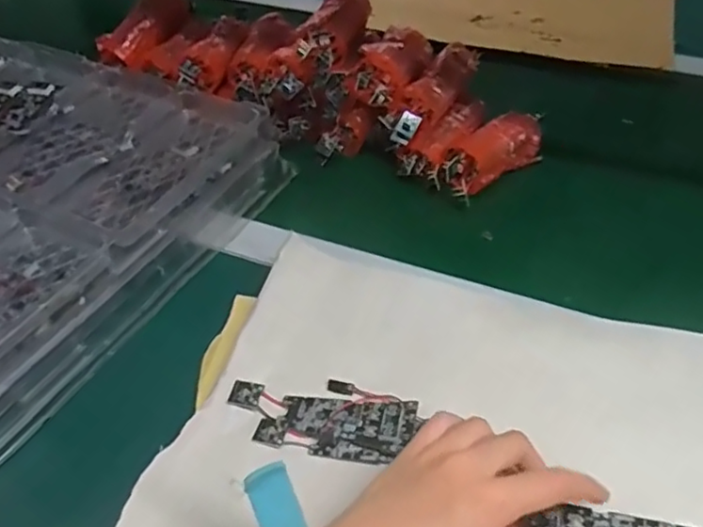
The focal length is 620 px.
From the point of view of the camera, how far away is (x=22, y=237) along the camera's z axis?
0.46m

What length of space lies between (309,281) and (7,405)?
0.20m

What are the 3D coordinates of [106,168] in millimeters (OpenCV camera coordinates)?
(-202, -78, 518)

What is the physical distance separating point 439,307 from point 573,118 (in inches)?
12.56

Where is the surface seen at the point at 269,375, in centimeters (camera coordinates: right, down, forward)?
(-5.3, 7.2, 40.5)

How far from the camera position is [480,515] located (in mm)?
287

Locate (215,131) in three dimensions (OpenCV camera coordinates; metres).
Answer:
(-0.120, -0.117, 0.552)

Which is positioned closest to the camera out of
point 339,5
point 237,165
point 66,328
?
point 66,328

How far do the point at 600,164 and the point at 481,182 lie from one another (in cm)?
14.2

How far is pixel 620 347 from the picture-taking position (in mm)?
397

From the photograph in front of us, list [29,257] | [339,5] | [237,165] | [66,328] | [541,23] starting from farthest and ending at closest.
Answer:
1. [541,23]
2. [339,5]
3. [237,165]
4. [29,257]
5. [66,328]

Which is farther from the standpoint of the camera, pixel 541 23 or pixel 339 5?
pixel 541 23

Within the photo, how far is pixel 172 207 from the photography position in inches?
18.65

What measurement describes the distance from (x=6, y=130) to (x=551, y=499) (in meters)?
0.53

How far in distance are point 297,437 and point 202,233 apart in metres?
0.19

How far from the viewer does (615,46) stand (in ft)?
2.41

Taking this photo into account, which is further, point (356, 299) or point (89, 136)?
point (89, 136)

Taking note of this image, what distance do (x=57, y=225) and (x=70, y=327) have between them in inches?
4.21

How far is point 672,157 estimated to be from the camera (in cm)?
60.0

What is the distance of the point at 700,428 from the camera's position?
36.1 cm

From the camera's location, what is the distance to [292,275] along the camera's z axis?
1.415ft

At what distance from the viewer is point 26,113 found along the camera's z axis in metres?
0.58

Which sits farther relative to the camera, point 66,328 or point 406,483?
point 66,328
